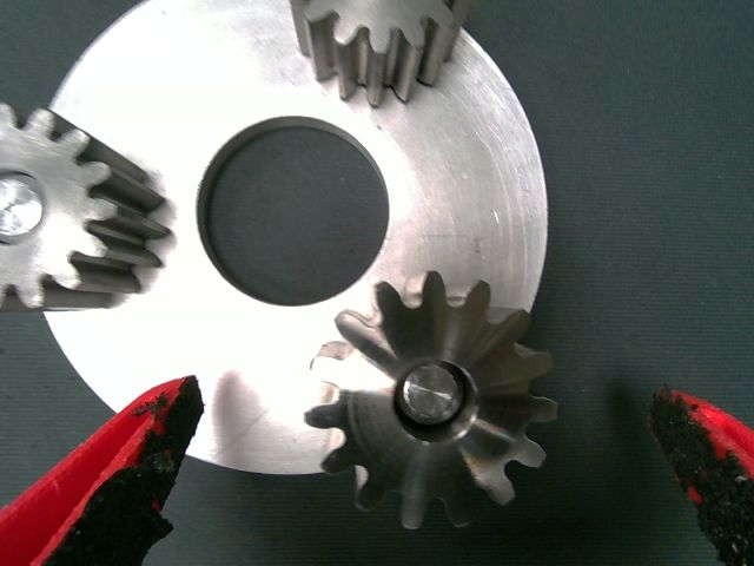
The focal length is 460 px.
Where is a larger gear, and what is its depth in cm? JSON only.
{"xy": [77, 203], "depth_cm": 9.0}
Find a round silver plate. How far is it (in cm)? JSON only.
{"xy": [186, 73], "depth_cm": 11.7}
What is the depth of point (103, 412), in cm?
12.1
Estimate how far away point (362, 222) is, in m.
0.13
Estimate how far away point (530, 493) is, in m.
0.13
